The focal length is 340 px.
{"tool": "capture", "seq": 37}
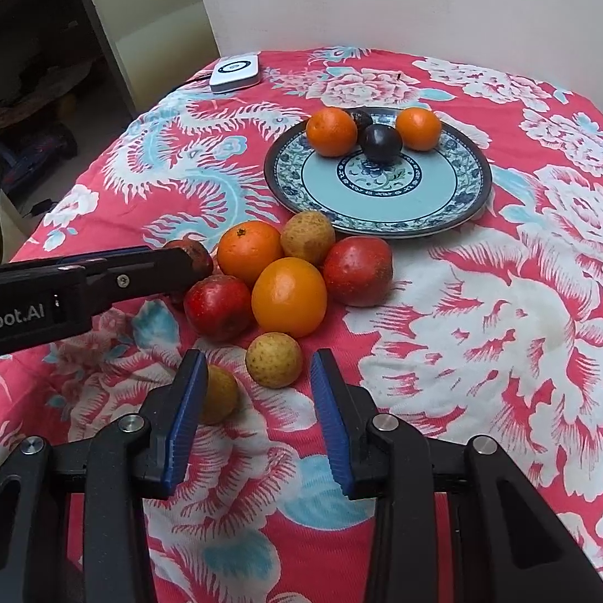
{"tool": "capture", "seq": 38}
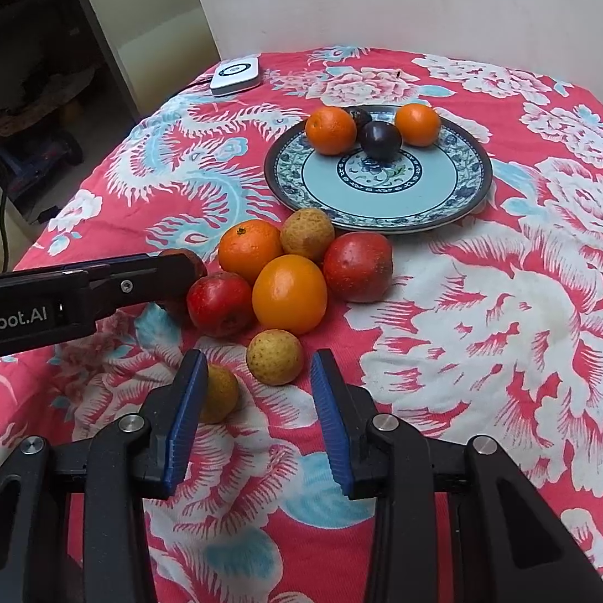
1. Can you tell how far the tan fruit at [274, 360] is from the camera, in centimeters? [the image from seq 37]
About 12.6 centimetres
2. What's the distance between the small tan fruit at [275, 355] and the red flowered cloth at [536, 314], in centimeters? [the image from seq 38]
About 12.5 centimetres
